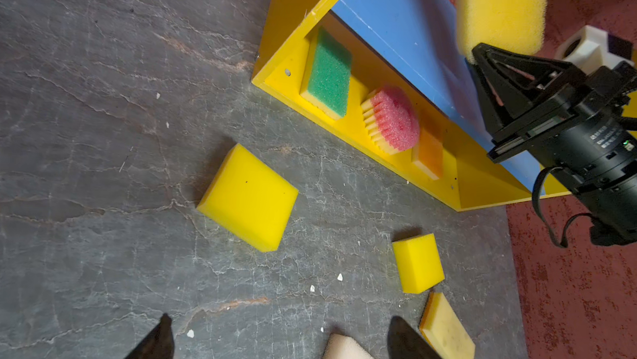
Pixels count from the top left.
Moving the yellow sponge @ (247, 201) only sideways to close the gap with the pink round sponge @ (392, 124), does it go right or left?
right
Would nudging the pink round sponge @ (392, 124) rightward in the camera's view give it more room from the yellow sponge @ (247, 201)?
yes
